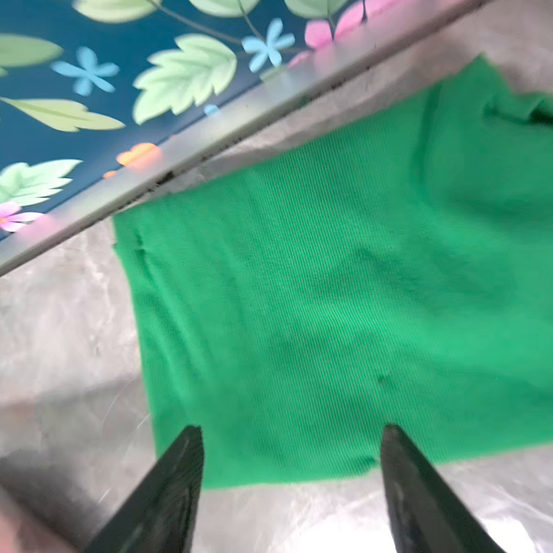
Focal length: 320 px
What distance separates the green cloth at 458,273 from the camera? I need it in cm. Roughly is fine. Tell me briefly.

Depth: 15 centimetres.

Compared with the jaws, is the green cloth at 458,273 on the left or the right? Tell me briefly.

The green cloth at 458,273? right.

Does pointing the jaws straight at the green cloth at 458,273 require an upward or a downward shift in the gripper camera image? Answer in a sentence.

Move up in the image.

